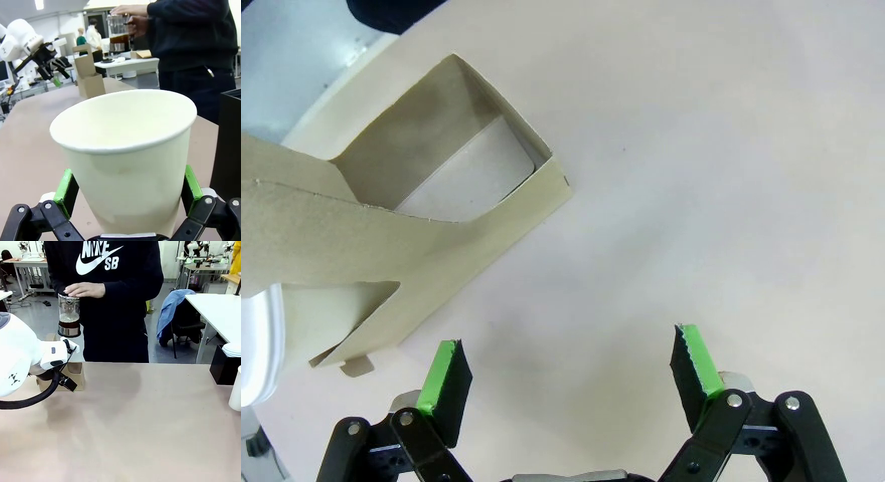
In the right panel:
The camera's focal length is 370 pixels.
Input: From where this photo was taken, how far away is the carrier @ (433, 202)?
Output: 262 mm.
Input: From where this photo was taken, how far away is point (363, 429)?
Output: 82 mm.
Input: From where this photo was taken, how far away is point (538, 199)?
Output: 209 mm.
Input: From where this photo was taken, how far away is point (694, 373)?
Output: 109 mm.
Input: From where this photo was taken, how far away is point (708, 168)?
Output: 235 mm.
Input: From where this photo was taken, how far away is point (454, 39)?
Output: 274 mm.
